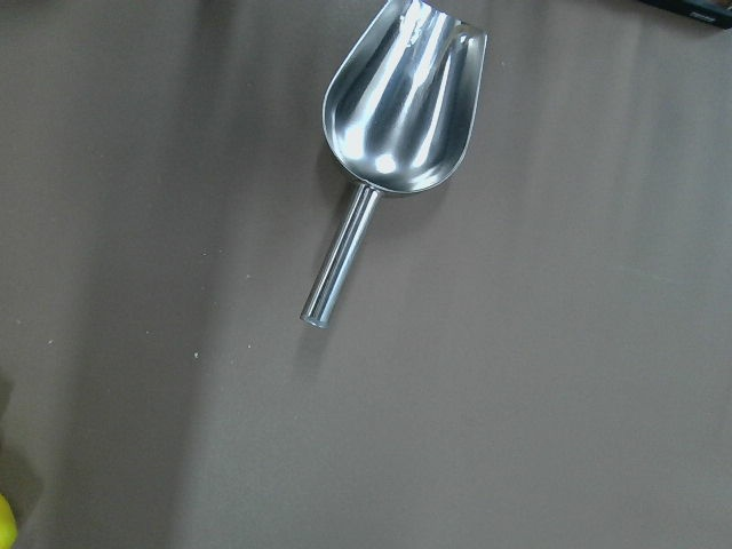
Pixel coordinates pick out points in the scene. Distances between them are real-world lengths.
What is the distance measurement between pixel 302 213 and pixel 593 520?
0.32 meters

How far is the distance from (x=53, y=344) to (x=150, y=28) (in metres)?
0.23

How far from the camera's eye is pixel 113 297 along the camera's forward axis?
363 mm

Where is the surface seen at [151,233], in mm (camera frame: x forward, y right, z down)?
(364, -148, -27)

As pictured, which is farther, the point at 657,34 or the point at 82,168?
the point at 657,34

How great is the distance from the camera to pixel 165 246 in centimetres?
36.5

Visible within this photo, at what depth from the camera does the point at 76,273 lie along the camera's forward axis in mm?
360

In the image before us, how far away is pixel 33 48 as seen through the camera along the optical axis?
0.35 m

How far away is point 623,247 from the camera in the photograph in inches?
15.69

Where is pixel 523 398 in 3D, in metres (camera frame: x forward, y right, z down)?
(0.396, 0.117, 0.094)

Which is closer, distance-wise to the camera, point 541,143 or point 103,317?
point 103,317

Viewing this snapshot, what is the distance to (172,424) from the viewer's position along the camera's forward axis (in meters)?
0.37

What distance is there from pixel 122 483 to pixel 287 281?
0.595 ft

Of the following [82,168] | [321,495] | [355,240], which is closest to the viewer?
[355,240]

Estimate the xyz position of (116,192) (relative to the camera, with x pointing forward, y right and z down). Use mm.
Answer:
(360, -171, -55)

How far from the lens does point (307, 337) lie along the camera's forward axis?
37.8 centimetres

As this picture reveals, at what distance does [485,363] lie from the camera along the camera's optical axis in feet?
1.28

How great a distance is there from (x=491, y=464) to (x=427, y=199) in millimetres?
203

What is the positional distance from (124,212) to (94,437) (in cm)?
15.7

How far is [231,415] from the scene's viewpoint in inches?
14.75

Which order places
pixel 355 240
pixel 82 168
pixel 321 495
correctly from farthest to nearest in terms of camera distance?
pixel 321 495 > pixel 82 168 > pixel 355 240

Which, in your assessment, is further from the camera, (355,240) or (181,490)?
(181,490)

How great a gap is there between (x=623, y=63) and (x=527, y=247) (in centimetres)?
15.5
